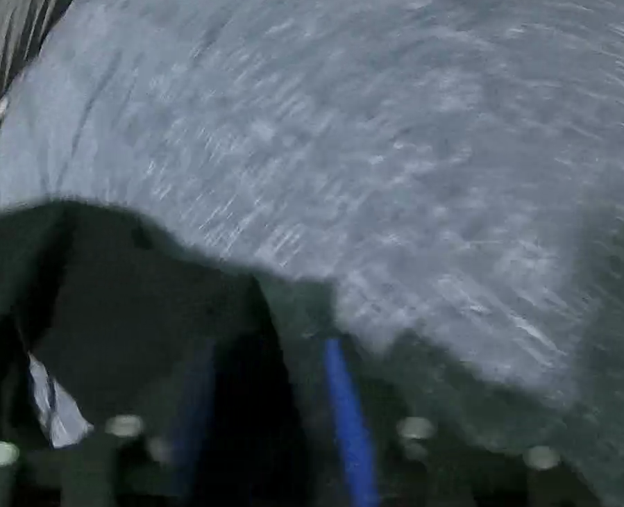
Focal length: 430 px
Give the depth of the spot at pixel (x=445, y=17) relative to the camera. 19.6 cm
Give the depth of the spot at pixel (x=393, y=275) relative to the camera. 16.9 cm
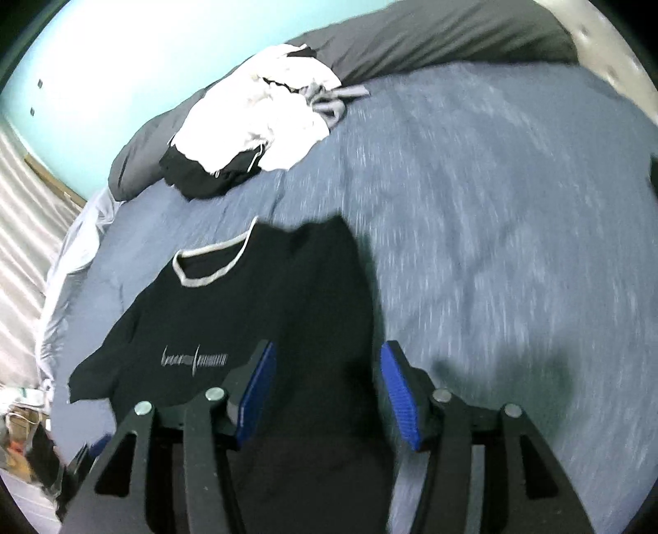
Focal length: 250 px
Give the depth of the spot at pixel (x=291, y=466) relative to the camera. 15.6 cm
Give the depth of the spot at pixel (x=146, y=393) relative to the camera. 26.0 cm
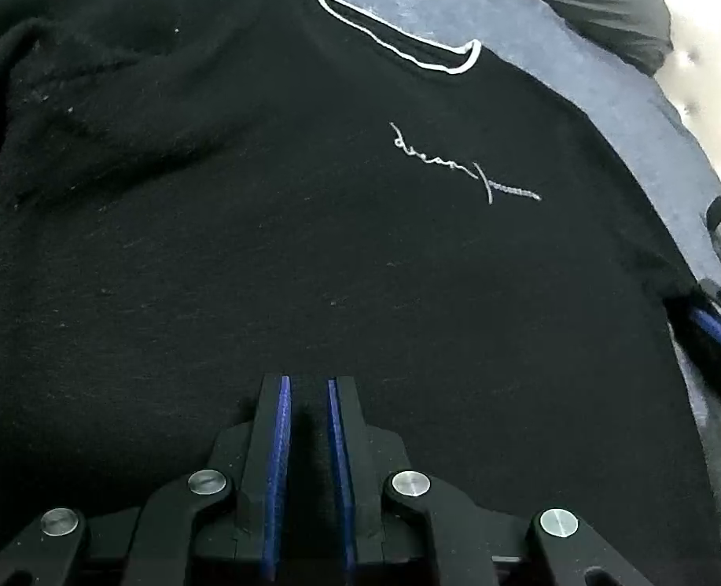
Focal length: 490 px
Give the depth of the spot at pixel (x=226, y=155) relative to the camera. 17.5 cm
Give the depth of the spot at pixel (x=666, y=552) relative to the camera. 22.7 cm
